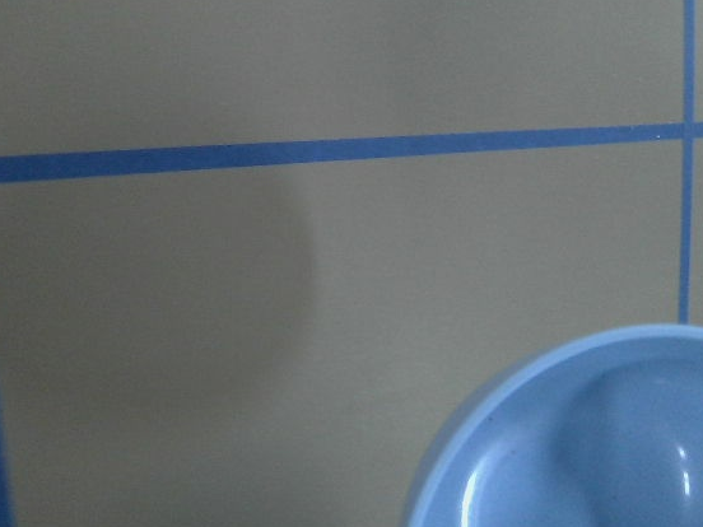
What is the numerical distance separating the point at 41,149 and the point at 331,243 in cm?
12.8

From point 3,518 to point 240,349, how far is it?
0.115 meters

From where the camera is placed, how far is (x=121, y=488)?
0.255 meters

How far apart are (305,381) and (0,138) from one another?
6.45 inches

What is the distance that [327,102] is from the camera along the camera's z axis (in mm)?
275

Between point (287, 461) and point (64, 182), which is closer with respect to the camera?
point (64, 182)

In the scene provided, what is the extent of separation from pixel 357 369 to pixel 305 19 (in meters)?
0.168

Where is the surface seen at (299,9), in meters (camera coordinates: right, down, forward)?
(-0.023, -0.113, 0.265)

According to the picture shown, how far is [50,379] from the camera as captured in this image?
238 mm

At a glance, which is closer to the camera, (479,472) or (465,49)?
(479,472)

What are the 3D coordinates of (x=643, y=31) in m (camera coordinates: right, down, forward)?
(0.176, -0.140, 0.355)

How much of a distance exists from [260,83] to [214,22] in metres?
0.030

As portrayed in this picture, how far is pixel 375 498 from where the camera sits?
1.020ft

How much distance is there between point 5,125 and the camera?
0.222 meters

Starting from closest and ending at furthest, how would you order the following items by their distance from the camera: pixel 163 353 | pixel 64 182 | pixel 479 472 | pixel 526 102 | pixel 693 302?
pixel 479 472
pixel 64 182
pixel 163 353
pixel 526 102
pixel 693 302

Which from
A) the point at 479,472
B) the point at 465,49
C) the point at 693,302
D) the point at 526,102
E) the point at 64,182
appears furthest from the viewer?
the point at 693,302

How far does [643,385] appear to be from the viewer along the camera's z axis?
189 mm

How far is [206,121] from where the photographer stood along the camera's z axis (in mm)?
253

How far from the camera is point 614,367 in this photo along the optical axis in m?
0.188

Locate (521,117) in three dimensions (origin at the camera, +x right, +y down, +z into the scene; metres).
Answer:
(0.093, -0.080, 0.324)

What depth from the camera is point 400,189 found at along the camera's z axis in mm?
297

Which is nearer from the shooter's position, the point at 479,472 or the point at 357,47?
the point at 479,472

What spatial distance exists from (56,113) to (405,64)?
158mm
